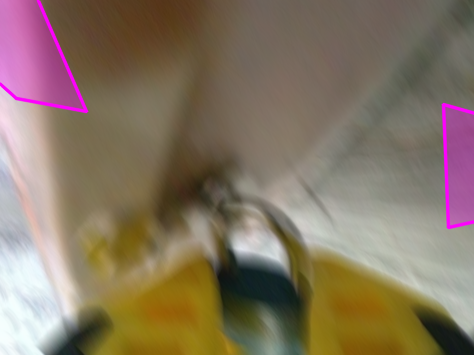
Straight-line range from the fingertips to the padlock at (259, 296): 11 mm.
